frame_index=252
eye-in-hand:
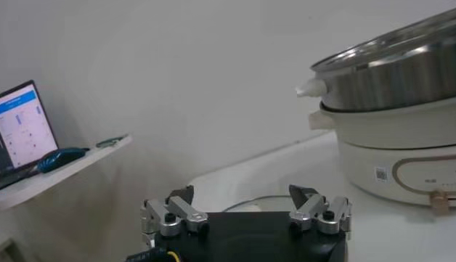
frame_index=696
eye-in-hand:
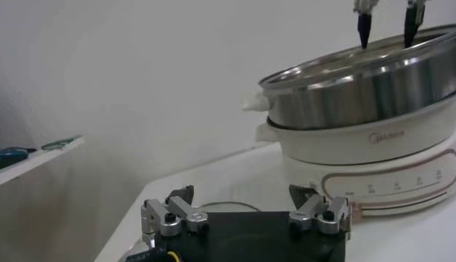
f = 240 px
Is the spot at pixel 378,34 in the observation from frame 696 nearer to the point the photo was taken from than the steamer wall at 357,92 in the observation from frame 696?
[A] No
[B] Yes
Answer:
A
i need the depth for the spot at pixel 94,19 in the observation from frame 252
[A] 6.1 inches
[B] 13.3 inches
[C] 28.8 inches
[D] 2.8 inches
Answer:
C
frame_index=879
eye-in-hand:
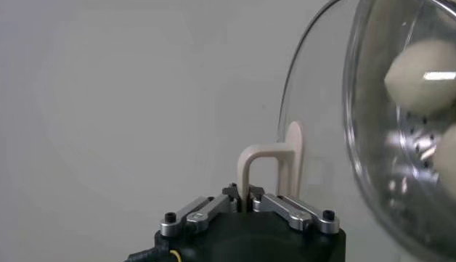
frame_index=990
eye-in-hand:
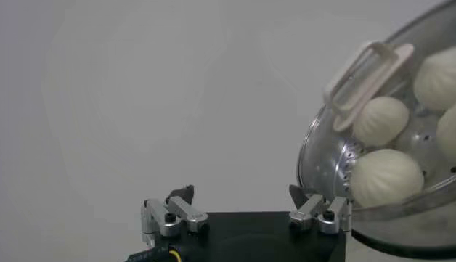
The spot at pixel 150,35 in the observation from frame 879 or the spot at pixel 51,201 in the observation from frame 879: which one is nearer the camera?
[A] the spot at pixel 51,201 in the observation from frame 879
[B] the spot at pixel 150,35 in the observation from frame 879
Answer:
B
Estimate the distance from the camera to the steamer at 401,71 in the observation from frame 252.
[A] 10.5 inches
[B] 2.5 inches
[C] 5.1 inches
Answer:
A
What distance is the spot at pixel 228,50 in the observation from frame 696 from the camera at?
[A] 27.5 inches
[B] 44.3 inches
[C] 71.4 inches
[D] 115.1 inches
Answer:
A
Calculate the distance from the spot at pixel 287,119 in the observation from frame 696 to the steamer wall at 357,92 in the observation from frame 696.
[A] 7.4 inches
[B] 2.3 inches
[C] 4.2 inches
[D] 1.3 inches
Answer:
C
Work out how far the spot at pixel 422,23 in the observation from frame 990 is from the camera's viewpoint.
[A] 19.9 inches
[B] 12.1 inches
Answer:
B
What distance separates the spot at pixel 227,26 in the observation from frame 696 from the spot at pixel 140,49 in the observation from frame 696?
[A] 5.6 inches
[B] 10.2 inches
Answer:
B
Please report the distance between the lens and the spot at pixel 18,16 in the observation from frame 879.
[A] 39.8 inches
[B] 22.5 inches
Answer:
B
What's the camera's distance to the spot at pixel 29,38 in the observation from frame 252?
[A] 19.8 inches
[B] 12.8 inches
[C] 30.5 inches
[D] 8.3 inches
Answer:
C
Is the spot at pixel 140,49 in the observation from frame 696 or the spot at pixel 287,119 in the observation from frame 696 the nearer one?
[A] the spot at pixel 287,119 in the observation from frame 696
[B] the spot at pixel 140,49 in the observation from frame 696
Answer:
A
